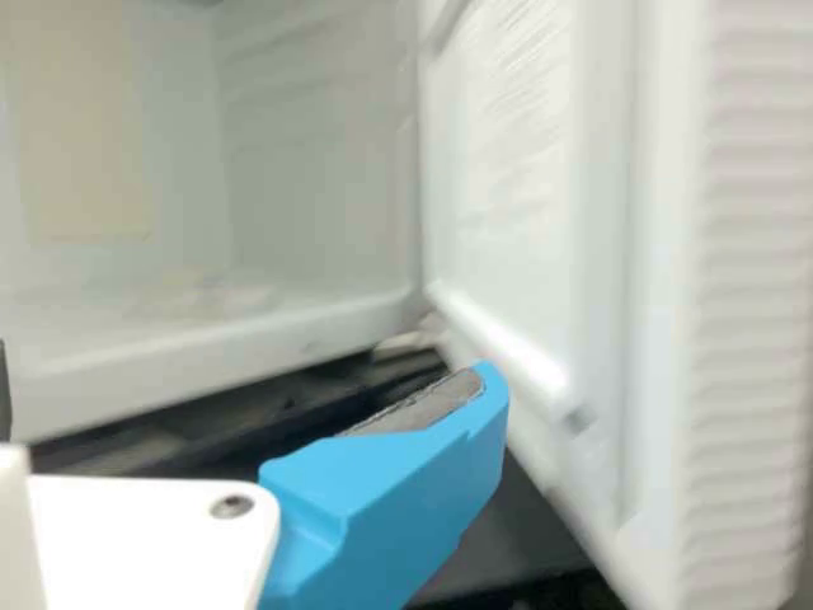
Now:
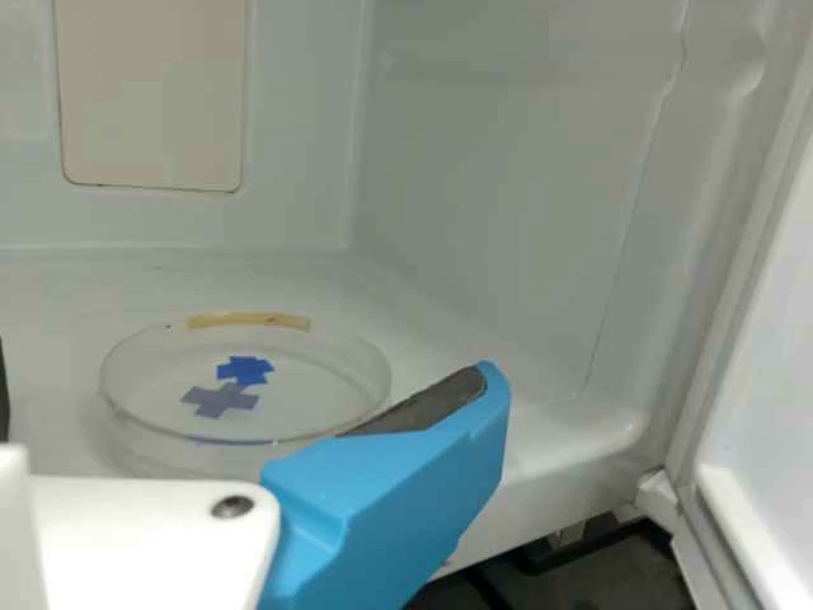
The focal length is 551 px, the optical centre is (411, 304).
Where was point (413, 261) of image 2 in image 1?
[282, 253]
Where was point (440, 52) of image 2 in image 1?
[272, 128]
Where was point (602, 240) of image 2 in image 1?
[376, 205]
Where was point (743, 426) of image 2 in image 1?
[438, 260]
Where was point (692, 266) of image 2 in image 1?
[411, 204]
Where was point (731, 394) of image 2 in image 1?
[432, 250]
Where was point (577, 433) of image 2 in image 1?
[381, 296]
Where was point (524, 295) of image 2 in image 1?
[348, 248]
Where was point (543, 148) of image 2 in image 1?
[339, 168]
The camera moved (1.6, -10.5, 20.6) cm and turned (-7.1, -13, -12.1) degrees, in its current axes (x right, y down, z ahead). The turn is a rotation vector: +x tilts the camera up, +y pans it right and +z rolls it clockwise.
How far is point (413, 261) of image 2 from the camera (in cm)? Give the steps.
Match in image 1: (282, 253)
Lens distortion: small
Corrected for the turn = (282, 253) rotated by (7.1, 13, 12.1) degrees = (428, 172)
Disparity in y = 172 − 261 = -89 px
Pixels from centre = 172 − 304 = -132 px
Depth = (focal length × move down − pixels from centre × move ahead) / disparity = (551 × (-10.5) − (-132) × 20.6) / (-89) = (-5785.5 − (-2719.2)) / (-89) = -3066.3 / (-89) = 34.5 cm
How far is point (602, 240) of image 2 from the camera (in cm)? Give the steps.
Match in image 1: (376, 205)
Lens distortion: small
Corrected for the turn = (376, 205) rotated by (7.1, 13, 12.1) degrees = (532, 139)
Disparity in y = 139 − 240 = -101 px
Pixels from centre = 139 − 304 = -165 px
Depth = (focal length × move down − pixels from centre × move ahead) / disparity = (551 × (-10.5) − (-165) × 20.6) / (-101) = (-5785.5 − (-3399)) / (-101) = -2386.5 / (-101) = 23.6 cm
